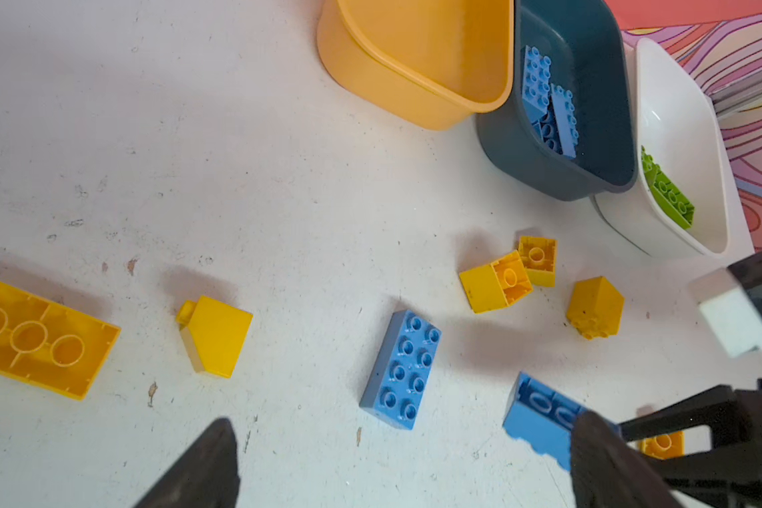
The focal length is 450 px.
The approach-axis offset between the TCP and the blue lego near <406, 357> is 15.6 centimeters.
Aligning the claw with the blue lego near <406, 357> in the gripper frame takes 0.7 centimeters to the right and 13.5 centimeters down.
